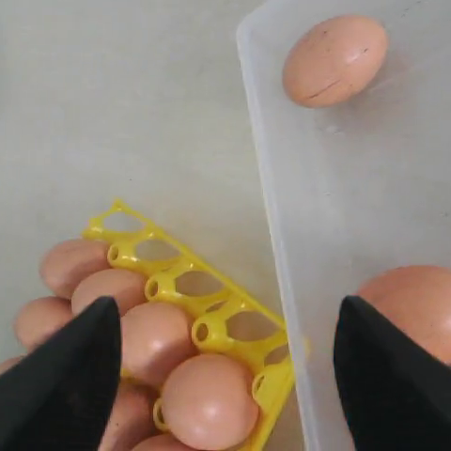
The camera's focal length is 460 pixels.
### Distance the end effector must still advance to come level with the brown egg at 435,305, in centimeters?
5.2cm.

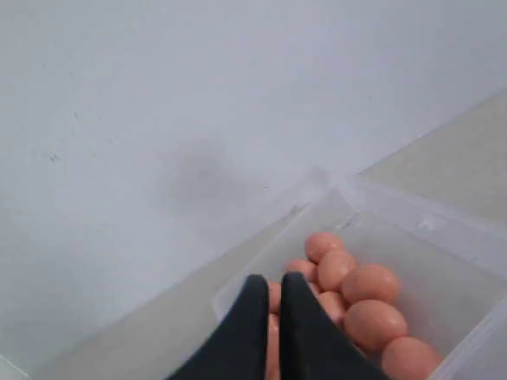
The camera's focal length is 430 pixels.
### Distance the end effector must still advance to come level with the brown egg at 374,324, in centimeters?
19.4cm.

